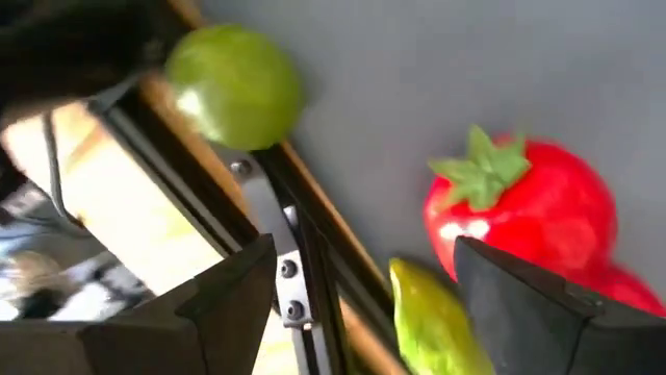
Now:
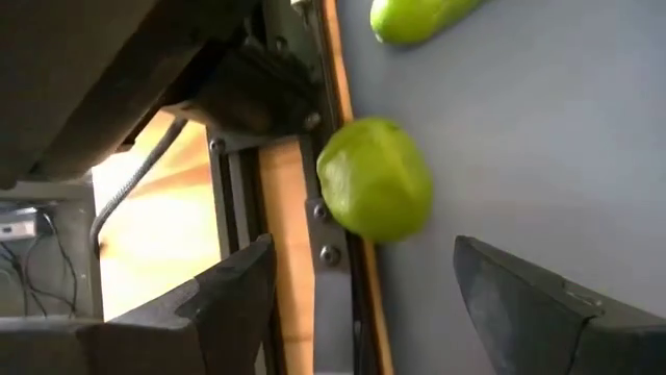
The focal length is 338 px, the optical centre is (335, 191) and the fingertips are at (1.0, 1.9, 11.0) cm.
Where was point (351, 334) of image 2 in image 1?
[285, 224]
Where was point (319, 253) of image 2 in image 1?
[232, 168]
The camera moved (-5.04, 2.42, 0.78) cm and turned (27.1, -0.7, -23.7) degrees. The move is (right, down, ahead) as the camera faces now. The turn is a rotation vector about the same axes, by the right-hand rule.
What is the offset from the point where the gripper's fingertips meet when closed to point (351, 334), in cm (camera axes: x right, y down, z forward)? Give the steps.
In image 1: (285, 224)
Lens distortion: small
Without the rotation = (285, 224) rotated by (-27.1, 0.7, 23.7) degrees = (235, 374)
Parallax in x = 235 - 351 = -116 px
Pixels from centre = 235 - 335 = -100 px
Depth = (focal length * move right - pixels from centre * move ahead) / parallax = (338 * (-5.04) - (-100) * 0.78) / (-116) = (-1703.52 - (-78)) / (-116) = -1625.52 / (-116) = 14.0 cm
Right of the camera = (x - centre x) * depth / focal length = (351 - 335) * 14.0 / 338 = 0.7 cm
Down from the camera = (y - centre y) * depth / focal length = (334 - 191) * 14.0 / 338 = 5.9 cm
Offset = (right, down, depth) - fingertips = (0.7, 5.9, 14.0) - (1.0, 1.9, 11.0) = (-0.3, 4.0, 3.0) cm
Between the fingers? no
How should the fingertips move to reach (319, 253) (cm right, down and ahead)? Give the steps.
In image 1: (232, 168)
Lens distortion: small
Without the rotation = (232, 168) rotated by (-27.1, 0.7, 23.7) degrees = (216, 288)
Parallax in x = 216 - 319 = -103 px
Pixels from centre = 216 - 335 = -119 px
Depth = (focal length * move right - pixels from centre * move ahead) / parallax = (338 * (-5.04) - (-119) * 0.78) / (-103) = (-1703.52 - (-92.82)) / (-103) = -1610.7 / (-103) = 15.6 cm
Right of the camera = (x - centre x) * depth / focal length = (319 - 335) * 15.6 / 338 = -0.7 cm
Down from the camera = (y - centre y) * depth / focal length = (253 - 191) * 15.6 / 338 = 2.9 cm
Offset = (right, down, depth) - fingertips = (-0.7, 2.9, 15.6) - (1.0, 1.9, 11.0) = (-1.7, 1.0, 4.6) cm
Between the fingers? no
